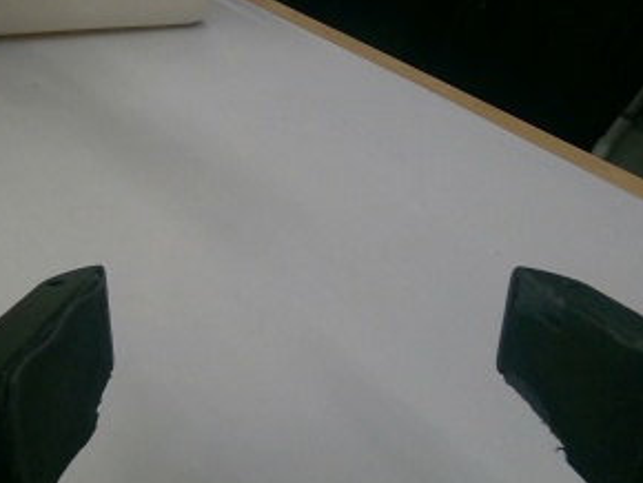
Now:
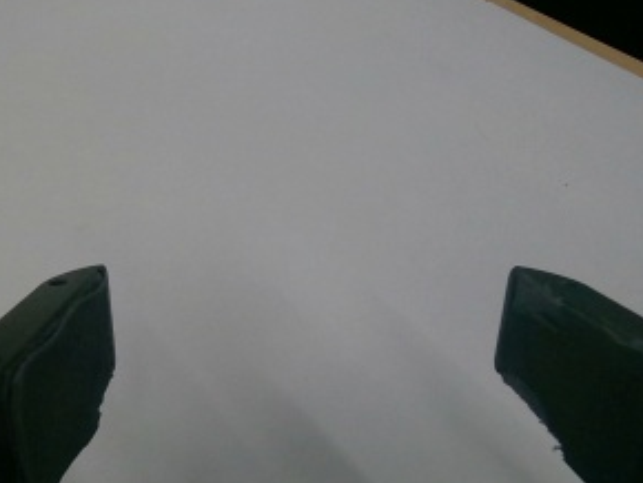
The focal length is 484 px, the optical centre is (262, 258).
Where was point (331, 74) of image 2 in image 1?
[297, 159]
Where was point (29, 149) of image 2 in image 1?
[38, 231]
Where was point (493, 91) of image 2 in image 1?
[436, 172]
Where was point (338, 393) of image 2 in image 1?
[306, 437]
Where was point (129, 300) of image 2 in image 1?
[128, 361]
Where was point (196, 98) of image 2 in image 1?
[180, 183]
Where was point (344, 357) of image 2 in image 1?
[311, 407]
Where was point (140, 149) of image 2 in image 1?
[134, 230]
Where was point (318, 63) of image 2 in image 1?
[285, 150]
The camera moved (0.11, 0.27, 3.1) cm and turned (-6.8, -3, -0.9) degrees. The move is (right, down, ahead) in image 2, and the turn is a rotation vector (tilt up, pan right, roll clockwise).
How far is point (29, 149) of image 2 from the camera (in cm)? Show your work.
Same point in image 1: (38, 231)
Lens distortion: small
Without the rotation = (38, 231) rotated by (6.8, 3, 0.9) degrees = (66, 171)
Disparity in x = 66 - 29 = 37 px
Pixels from centre = 66 - 262 = -196 px
Depth = (focal length · move right - pixels from centre · move ahead) / disparity = (484 · 0.11 - (-196) · 3.1) / 37 = (53.24 - (-607.6)) / 37 = 660.84 / 37 = 17.9 cm
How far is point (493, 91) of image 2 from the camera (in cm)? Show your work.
Same point in image 1: (436, 172)
Lens distortion: small
Without the rotation = (436, 172) rotated by (6.8, 3, 0.9) degrees = (473, 112)
Disparity in y = 112 - 91 = 21 px
Pixels from centre = 112 - 258 = -146 px
Depth = (focal length · move down - pixels from centre · move ahead) / disparity = (484 · 0.27 - (-146) · 3.1) / 21 = (130.68 - (-452.6)) / 21 = 583.28 / 21 = 27.8 cm
